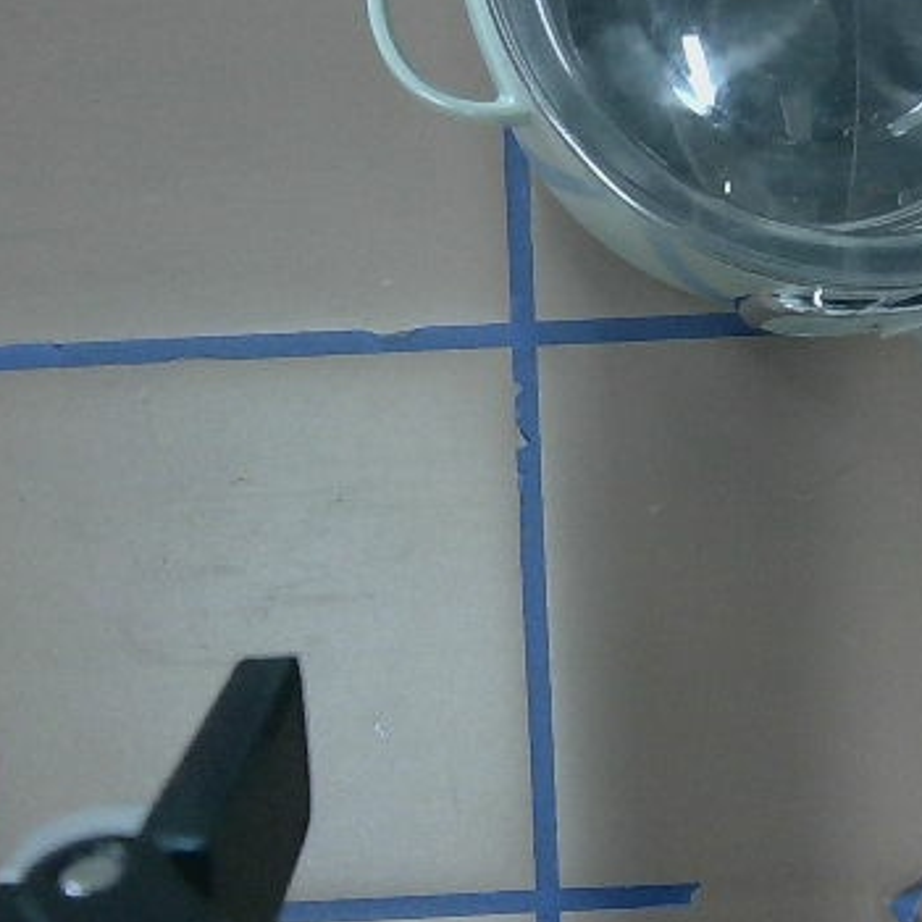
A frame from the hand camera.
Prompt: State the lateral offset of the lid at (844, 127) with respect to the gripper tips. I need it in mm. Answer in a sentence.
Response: Laterally, the lid at (844, 127) lies away from the gripper tips by 74 mm right.

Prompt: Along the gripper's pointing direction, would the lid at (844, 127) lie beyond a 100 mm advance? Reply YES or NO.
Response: YES.

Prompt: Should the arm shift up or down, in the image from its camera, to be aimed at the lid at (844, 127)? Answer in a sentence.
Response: Aiming the end effector at the lid at (844, 127) requires, in the camera image, a move up.

